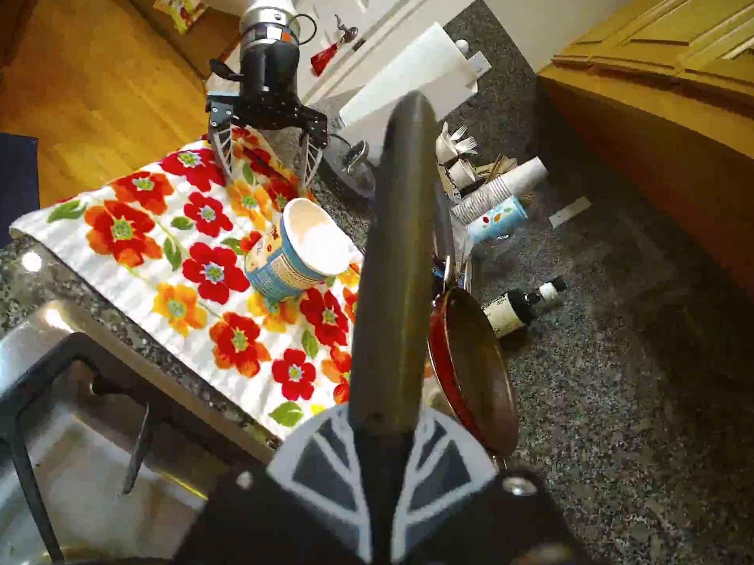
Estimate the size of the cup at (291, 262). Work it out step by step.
Physical size ≈ 11.3 cm
Opposite edges: (262, 294), (332, 219)
Size in pixels = sqrt((332 - 262)^2 + (294 - 219)^2) = 103 px
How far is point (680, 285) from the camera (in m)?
0.579
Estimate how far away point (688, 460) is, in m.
0.390
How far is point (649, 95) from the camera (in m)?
0.502
